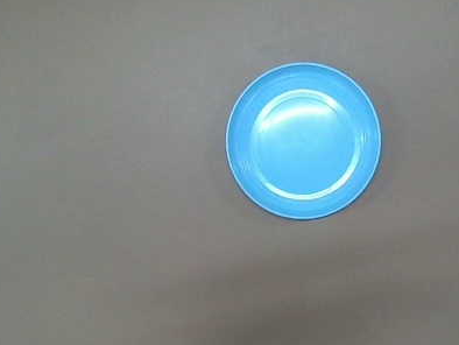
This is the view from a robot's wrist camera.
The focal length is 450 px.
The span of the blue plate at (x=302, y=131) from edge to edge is 20 cm.
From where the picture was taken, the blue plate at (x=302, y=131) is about 59 cm away.
